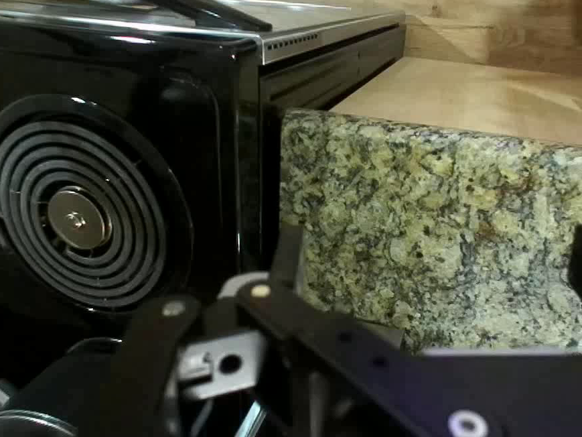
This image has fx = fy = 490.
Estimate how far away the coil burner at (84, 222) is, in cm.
44.3
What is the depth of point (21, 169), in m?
0.445
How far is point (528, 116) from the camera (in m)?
0.647
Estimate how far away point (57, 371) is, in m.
0.473
